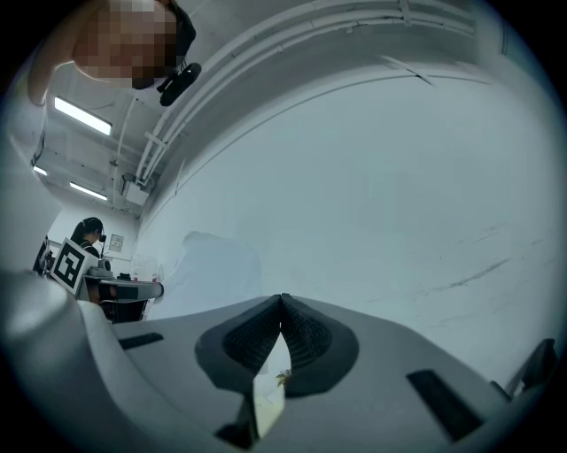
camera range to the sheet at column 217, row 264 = 0.609 m
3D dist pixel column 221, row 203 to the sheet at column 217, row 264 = 0.344 m
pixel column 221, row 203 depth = 0.726 m
